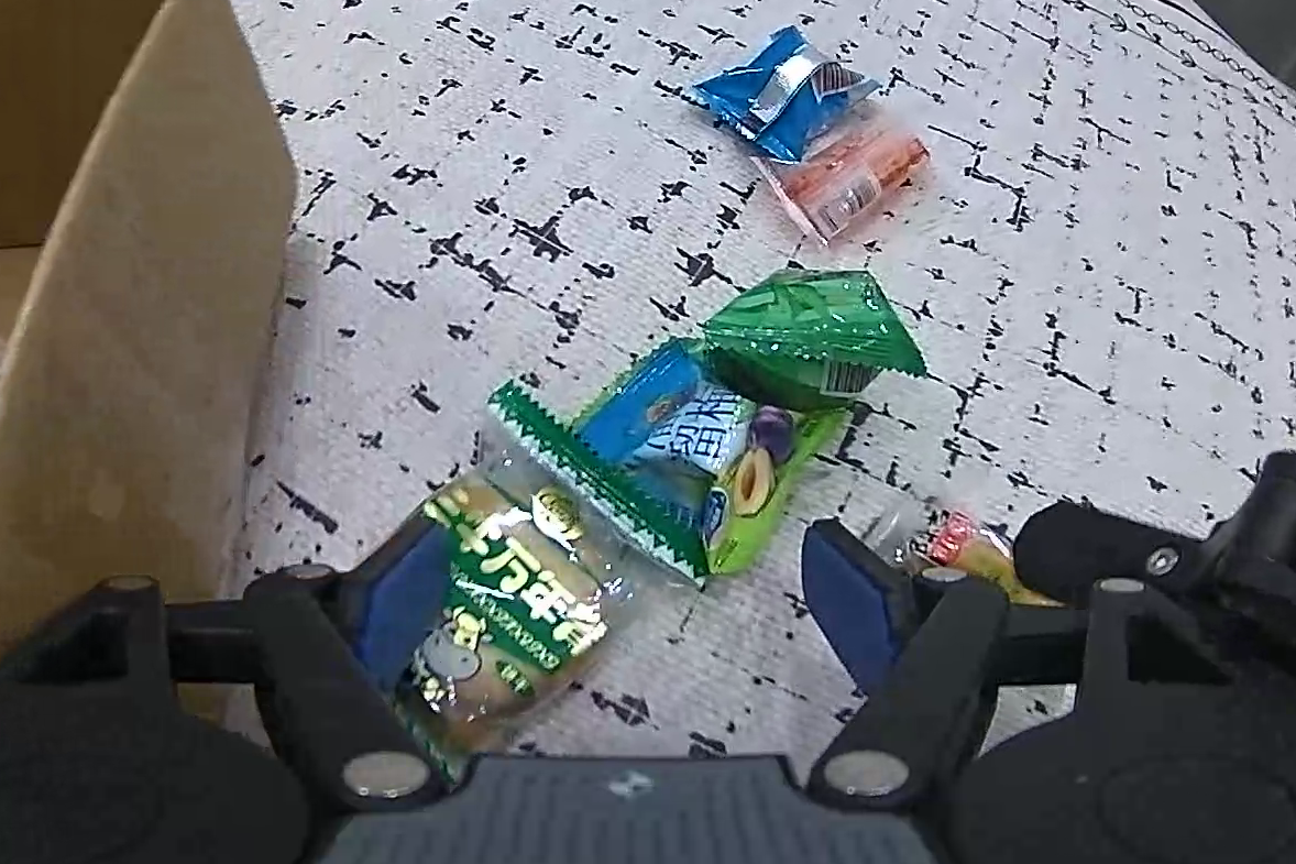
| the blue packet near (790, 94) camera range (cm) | 25 |
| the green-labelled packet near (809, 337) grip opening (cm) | 4 |
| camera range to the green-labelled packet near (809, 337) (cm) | 18 |
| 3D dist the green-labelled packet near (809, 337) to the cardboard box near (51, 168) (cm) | 20 |
